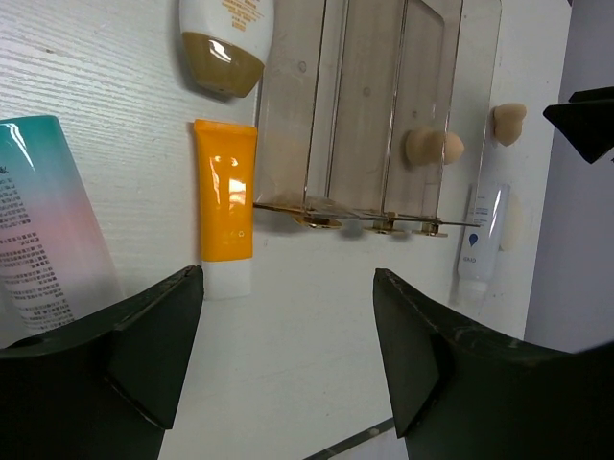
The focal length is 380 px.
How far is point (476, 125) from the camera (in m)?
0.404
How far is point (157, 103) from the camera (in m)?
0.222
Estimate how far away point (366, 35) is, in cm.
33.2
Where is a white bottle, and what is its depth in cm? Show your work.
Pixel: (481, 241)
Opposite edges: (469, 306), (492, 183)
Size in the image = sqrt((492 - 469)**2 + (306 - 183)**2) = 125 px
True size ~ 16.0 cm
Distance from the camera = focal length * true size / size in the image = 380 * 16.0 / 125 = 48.6 cm
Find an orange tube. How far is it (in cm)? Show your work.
Pixel: (226, 146)
Opposite edges: (225, 124), (235, 296)
Size in the image = sqrt((235 - 225)**2 + (296 - 124)**2) = 172 px
True size ~ 11.3 cm
Distance from the camera = focal length * true size / size in the image = 380 * 11.3 / 172 = 25.0 cm
